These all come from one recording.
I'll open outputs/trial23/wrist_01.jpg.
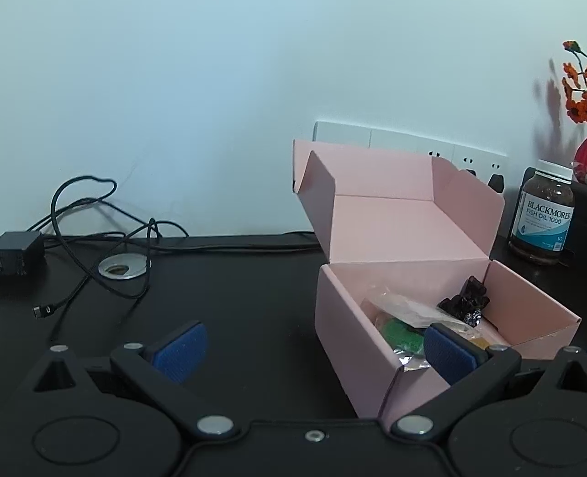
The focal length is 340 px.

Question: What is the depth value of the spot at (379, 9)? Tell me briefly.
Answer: Depth: 42.0 centimetres.

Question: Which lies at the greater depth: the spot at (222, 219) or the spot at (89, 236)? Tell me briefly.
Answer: The spot at (222, 219).

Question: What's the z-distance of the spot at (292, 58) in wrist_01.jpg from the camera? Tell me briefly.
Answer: It's about 41.4 centimetres away.

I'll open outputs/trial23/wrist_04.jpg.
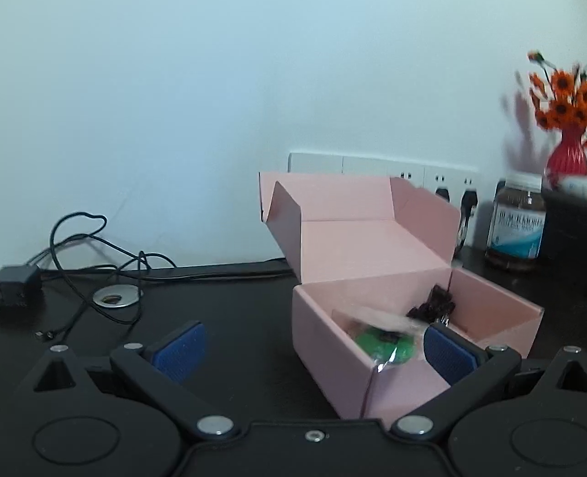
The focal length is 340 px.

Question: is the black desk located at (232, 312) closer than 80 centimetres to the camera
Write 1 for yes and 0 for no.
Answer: 1

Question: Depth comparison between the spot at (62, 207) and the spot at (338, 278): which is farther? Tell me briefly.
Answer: Probably the spot at (62, 207).

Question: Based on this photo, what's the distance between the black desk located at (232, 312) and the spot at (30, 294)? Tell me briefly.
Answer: Roughly 23.9 centimetres.

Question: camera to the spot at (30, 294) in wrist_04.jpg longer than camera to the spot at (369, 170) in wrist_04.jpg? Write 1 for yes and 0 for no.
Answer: 0

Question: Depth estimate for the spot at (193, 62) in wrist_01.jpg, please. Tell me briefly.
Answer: I'd say 37.8 centimetres.

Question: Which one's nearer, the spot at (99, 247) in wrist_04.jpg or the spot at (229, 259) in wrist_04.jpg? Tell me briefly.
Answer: The spot at (99, 247) in wrist_04.jpg is closer to the camera.

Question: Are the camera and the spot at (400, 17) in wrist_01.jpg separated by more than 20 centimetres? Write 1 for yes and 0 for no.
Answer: 1

